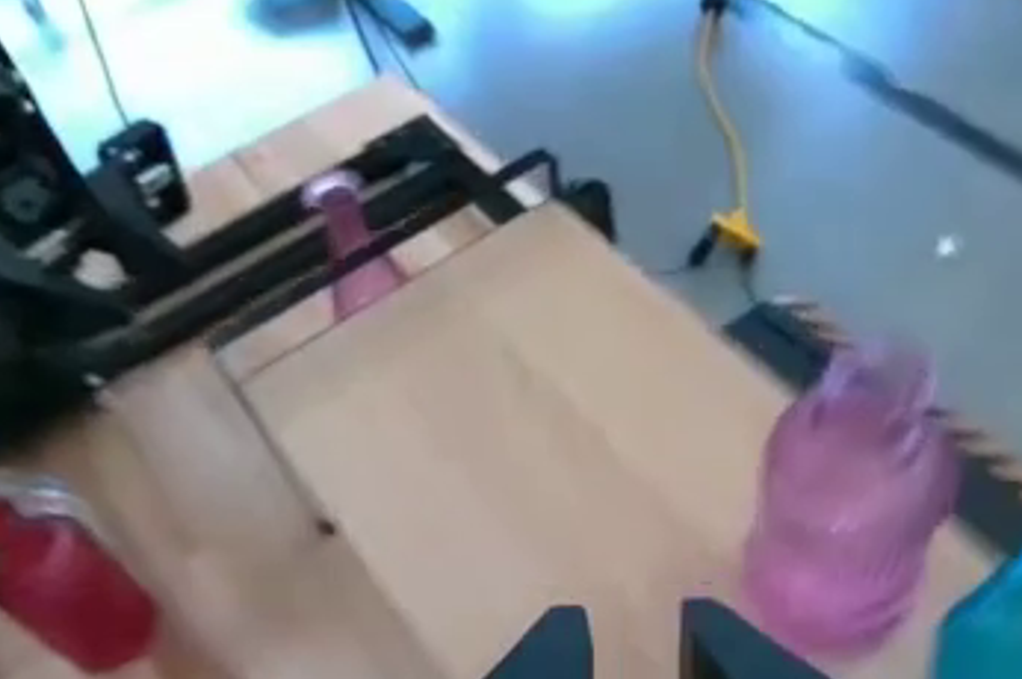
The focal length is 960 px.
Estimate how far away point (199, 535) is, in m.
0.608
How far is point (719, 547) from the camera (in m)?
0.396
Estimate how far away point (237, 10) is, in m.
2.499
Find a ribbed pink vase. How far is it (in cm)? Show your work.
Pixel: (861, 453)
Edges: (761, 482), (943, 519)
Span in pixels = sqrt((943 - 761)^2 + (519 - 482)^2) = 186 px
True span ≈ 5.7 cm
Depth = focal length * true span / span in pixels = 960 * 5.7 / 186 = 29.4 cm
